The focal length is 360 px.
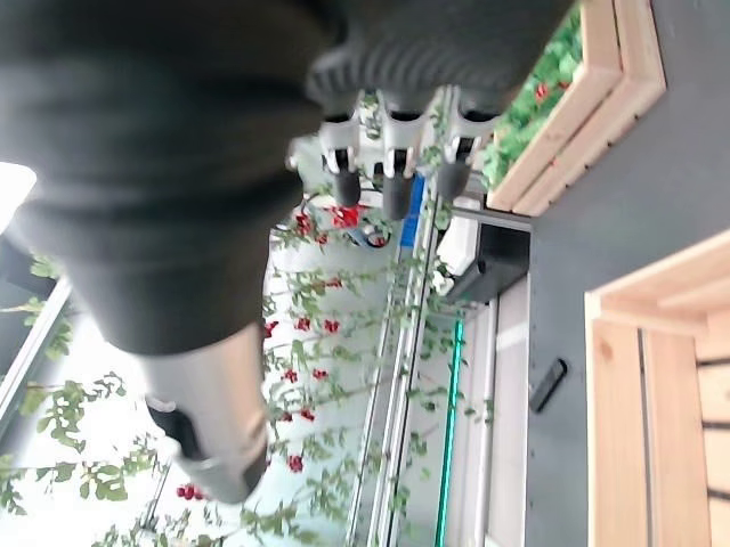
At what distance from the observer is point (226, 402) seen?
0.082m

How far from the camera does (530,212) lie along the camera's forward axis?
2.523 feet

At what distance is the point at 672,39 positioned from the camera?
0.472 m

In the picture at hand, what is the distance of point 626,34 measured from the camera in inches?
19.39

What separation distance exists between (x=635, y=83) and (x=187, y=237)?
0.637 metres

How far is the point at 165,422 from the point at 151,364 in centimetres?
1.7

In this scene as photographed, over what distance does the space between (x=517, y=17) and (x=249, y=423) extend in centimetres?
10.9

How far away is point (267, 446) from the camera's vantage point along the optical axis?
11.1 centimetres

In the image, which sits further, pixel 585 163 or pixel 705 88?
pixel 585 163

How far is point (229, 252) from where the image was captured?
66 mm

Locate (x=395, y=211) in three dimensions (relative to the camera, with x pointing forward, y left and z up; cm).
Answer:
(21.3, -2.8, 4.7)

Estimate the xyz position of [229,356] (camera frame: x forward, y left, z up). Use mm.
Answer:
(77, 25, -14)

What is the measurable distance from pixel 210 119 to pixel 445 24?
53 millimetres

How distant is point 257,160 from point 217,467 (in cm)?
7.6

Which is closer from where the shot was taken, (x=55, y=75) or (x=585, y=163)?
(x=55, y=75)

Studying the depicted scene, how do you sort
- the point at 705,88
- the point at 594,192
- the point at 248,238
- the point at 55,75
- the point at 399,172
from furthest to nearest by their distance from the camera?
the point at 594,192 → the point at 705,88 → the point at 399,172 → the point at 248,238 → the point at 55,75

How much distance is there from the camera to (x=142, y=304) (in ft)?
0.214

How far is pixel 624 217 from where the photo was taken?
0.514 metres

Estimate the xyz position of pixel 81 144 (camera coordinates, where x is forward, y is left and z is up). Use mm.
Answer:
(50, 37, 20)

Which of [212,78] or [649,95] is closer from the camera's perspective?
[212,78]

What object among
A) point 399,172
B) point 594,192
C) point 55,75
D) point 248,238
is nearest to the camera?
point 55,75

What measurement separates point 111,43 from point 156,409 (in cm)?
6.7

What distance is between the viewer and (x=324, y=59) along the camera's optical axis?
0.076 meters
